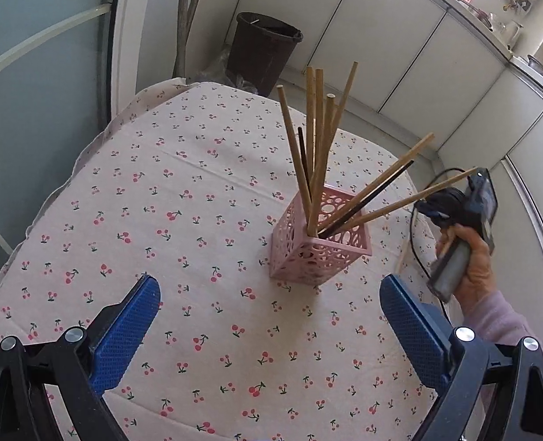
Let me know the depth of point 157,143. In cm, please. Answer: 36.4 centimeters
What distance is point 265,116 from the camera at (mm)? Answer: 482 millimeters
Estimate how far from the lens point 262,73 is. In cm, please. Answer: 89.1 centimeters
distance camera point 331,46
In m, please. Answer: 0.969 meters
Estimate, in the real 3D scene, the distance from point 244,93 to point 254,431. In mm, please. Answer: 558 millimeters
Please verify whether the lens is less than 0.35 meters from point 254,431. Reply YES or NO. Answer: YES
